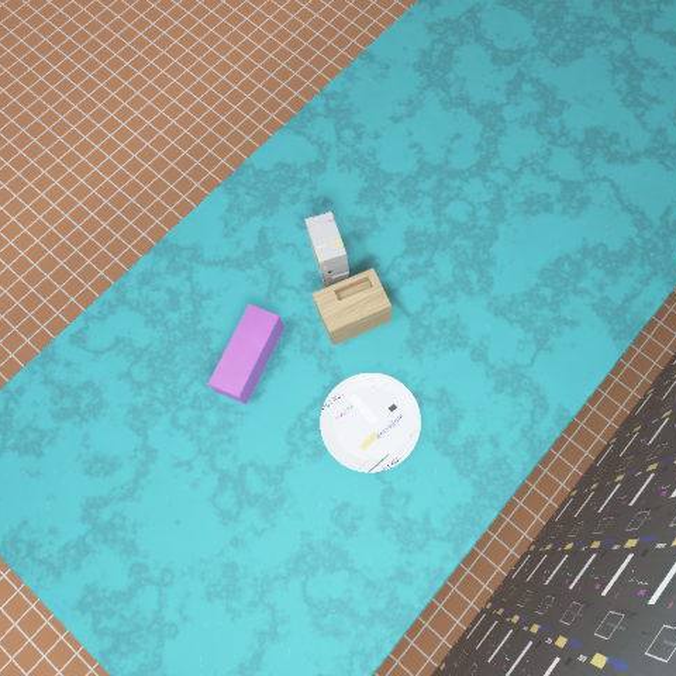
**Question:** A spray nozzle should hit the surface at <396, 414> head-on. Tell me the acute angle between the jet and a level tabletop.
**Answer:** 90 degrees

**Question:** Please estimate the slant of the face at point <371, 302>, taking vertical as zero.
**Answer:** 90 degrees

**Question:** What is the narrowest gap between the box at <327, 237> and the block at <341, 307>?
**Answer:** 2.2 centimeters

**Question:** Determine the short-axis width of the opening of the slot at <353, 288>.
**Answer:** 1.8 centimeters

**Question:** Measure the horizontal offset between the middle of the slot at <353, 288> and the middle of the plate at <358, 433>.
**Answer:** 18.1 centimeters

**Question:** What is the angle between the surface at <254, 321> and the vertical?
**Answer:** 90 degrees

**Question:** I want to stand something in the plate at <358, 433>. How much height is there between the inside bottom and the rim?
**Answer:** 0.8 centimeters

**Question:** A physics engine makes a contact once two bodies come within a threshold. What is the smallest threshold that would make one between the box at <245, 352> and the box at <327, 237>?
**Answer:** 8.5 centimeters

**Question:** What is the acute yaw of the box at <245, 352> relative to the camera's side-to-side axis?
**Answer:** 66 degrees

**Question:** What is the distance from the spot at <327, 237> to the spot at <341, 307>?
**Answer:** 10.1 centimeters

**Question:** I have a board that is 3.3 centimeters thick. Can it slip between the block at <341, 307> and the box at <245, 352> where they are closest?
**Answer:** Yes

